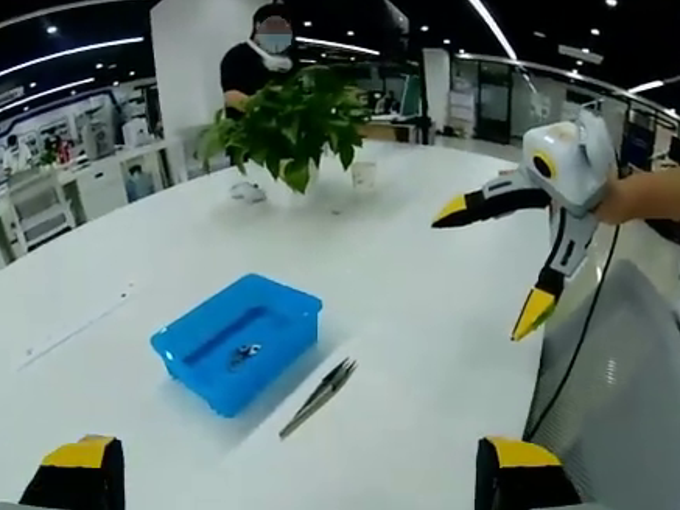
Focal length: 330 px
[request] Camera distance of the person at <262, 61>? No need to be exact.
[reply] 53 inches.
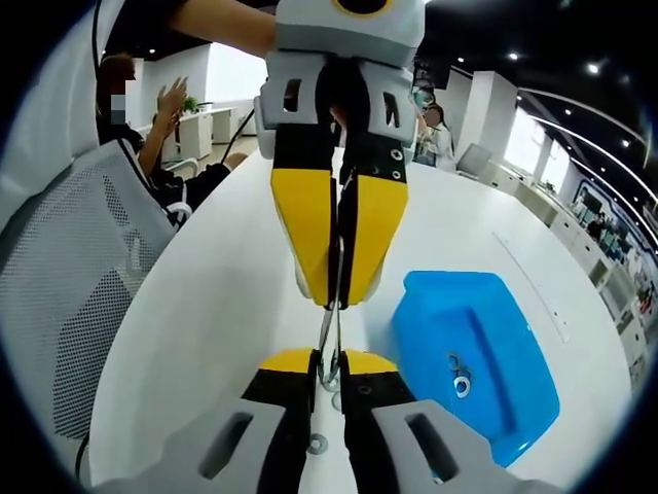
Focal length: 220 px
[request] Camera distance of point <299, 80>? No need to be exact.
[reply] 3 inches.
